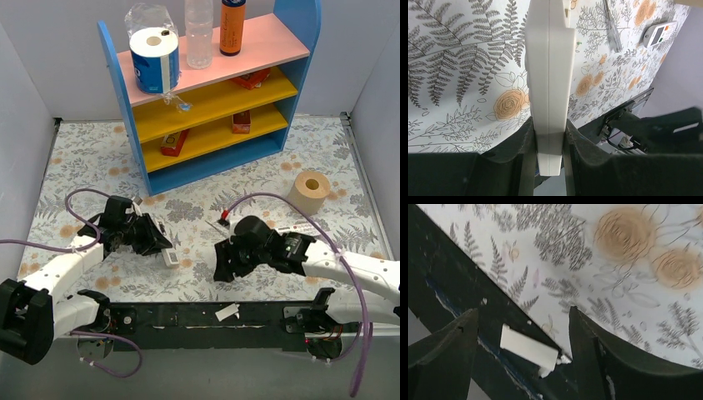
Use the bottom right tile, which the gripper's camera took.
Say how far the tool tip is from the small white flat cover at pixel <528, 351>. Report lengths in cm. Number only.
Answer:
11.4
